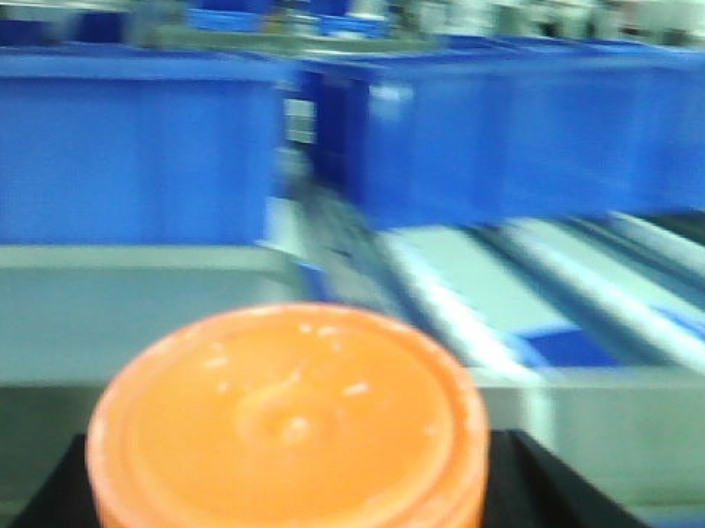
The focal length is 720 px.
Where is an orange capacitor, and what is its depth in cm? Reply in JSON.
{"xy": [289, 470], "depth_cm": 7.9}
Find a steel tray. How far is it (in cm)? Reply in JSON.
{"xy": [43, 323], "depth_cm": 48.8}
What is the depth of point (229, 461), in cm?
8.0
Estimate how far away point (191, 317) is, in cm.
49.9
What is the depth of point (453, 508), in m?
0.07
